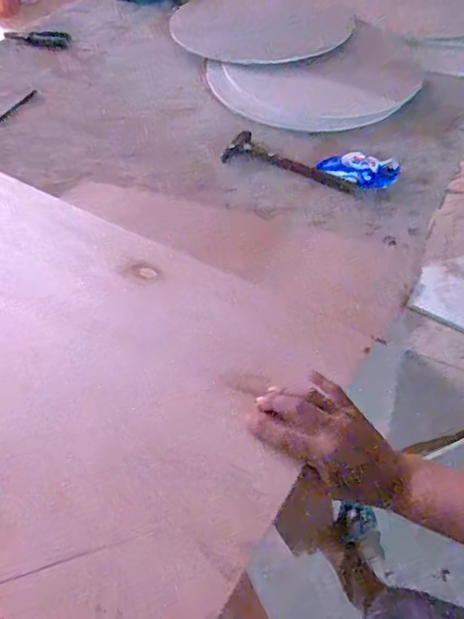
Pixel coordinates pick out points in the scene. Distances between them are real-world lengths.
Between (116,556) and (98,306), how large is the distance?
323mm

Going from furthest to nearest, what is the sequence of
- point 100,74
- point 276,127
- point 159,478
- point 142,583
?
point 100,74 > point 276,127 > point 159,478 > point 142,583

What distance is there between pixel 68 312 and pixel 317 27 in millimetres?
775

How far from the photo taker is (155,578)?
385 millimetres

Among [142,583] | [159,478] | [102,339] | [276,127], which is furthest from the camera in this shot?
[276,127]

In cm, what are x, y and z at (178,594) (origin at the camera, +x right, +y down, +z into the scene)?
(-4.3, 23.2, 37.6)

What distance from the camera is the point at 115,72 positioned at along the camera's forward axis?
998 millimetres

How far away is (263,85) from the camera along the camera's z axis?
95.2 cm

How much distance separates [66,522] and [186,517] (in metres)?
0.106

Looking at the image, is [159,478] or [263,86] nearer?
[159,478]

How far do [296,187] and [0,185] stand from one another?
1.714 ft

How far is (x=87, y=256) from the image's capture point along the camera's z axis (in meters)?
0.680

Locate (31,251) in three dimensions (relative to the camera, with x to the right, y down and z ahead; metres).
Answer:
(-0.291, -0.084, 0.668)

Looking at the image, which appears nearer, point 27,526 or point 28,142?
point 27,526

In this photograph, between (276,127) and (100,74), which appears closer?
(276,127)

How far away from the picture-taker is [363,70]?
2.930ft

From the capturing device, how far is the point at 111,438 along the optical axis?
0.481 m

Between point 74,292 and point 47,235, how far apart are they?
0.140 m

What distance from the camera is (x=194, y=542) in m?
0.410

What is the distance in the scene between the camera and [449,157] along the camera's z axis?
2.740 feet

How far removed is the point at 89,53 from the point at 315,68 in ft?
1.645

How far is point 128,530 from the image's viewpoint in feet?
1.360

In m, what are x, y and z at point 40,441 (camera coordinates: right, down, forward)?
(-0.189, 0.130, 0.454)
